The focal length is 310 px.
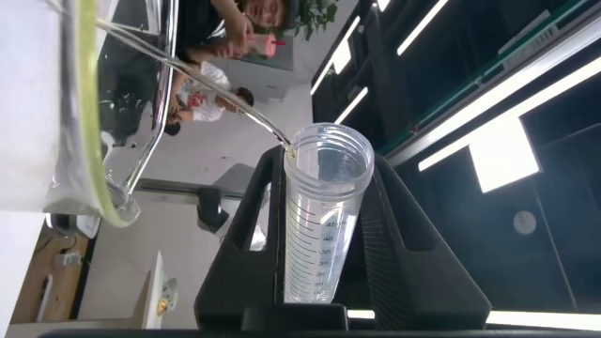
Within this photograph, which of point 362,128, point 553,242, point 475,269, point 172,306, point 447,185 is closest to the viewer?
point 172,306

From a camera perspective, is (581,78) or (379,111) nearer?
(581,78)

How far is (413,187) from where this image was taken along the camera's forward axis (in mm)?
3939

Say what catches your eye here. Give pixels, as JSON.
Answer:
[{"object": "clear tube", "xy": [322, 225]}]

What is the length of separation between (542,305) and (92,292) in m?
3.909

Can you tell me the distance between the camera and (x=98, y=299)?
2612 mm

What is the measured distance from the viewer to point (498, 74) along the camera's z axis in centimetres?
252.1

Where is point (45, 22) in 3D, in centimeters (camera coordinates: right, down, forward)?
(-18.4, -11.0, 22.0)

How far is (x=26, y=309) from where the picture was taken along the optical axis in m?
1.710

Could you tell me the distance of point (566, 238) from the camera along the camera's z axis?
2.481 metres

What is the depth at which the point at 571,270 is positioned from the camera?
2.446 meters

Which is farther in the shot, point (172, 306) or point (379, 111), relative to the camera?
point (379, 111)

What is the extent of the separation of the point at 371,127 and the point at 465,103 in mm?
1731

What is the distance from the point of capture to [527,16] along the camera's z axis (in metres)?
2.674

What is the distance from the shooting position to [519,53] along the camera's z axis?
7.649ft

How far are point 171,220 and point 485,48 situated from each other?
3570mm

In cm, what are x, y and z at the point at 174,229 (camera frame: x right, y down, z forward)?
(-122.9, 56.8, 301.9)

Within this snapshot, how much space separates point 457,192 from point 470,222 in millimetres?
349
